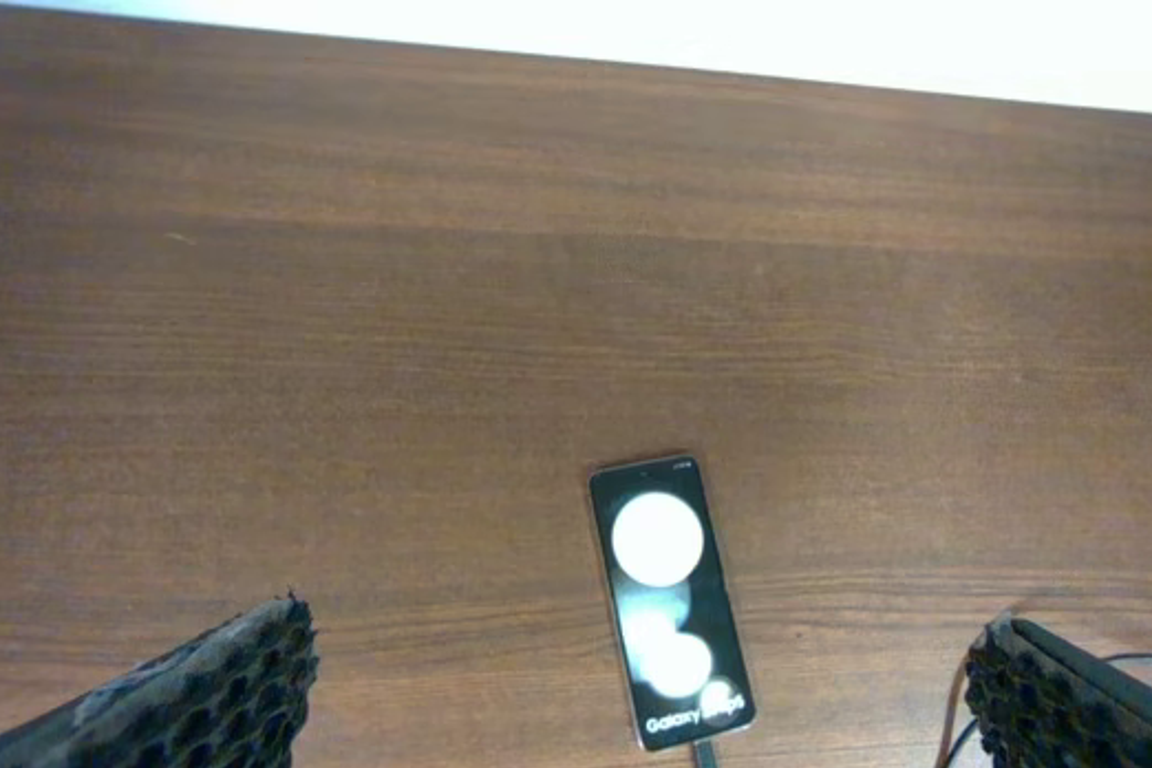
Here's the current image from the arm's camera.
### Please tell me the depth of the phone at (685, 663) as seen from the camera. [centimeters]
42.5 centimeters

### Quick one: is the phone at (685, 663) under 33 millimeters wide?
no

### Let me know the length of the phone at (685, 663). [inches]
6.5 inches

